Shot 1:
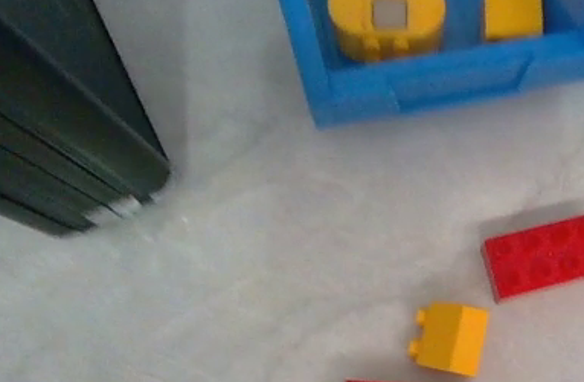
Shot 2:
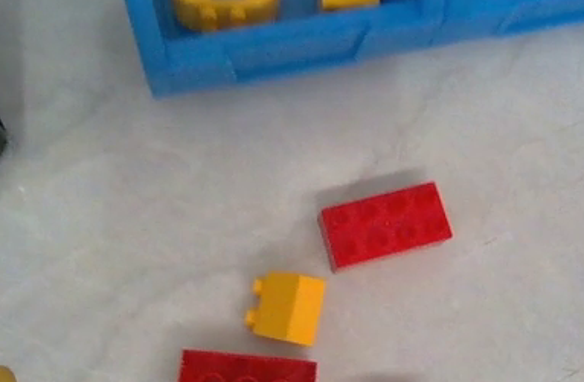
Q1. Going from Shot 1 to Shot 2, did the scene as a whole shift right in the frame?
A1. no

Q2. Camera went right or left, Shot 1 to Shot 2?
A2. right

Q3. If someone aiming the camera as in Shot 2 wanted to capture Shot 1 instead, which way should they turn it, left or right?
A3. left

